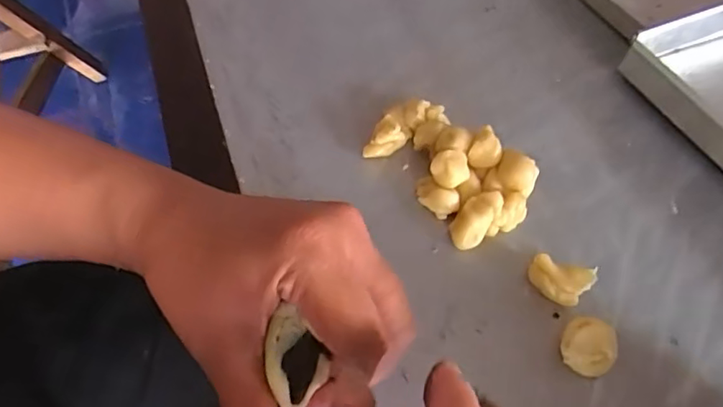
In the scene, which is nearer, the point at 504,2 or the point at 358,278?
the point at 358,278

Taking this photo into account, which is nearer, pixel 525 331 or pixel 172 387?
pixel 525 331

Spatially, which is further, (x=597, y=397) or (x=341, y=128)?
(x=341, y=128)

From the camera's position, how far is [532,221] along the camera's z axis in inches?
12.61

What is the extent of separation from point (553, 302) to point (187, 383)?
0.253 meters

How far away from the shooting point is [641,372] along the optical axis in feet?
0.894

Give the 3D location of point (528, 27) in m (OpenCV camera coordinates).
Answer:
(0.128, -0.134, 0.423)

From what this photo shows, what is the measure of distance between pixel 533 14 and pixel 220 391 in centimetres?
35.9

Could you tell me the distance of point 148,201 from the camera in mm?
250

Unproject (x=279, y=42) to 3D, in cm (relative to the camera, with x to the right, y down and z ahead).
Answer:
(-6.0, -11.8, 40.6)

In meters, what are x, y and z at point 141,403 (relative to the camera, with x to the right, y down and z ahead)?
(-0.149, 0.135, 0.373)

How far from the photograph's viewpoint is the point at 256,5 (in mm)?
430

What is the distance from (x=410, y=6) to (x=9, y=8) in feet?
3.288

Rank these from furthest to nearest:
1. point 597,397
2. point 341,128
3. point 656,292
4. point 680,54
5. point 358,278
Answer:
1. point 680,54
2. point 341,128
3. point 656,292
4. point 597,397
5. point 358,278

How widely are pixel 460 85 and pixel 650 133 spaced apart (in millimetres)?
128

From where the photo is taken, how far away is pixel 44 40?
45.39 inches

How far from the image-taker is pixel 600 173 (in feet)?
1.130

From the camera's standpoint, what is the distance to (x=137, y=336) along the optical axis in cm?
38.4

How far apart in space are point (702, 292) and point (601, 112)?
134 millimetres

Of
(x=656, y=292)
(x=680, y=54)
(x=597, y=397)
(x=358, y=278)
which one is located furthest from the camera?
(x=680, y=54)

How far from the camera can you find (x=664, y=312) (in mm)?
290

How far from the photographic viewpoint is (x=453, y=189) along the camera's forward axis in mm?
311

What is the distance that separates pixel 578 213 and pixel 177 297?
0.230 meters
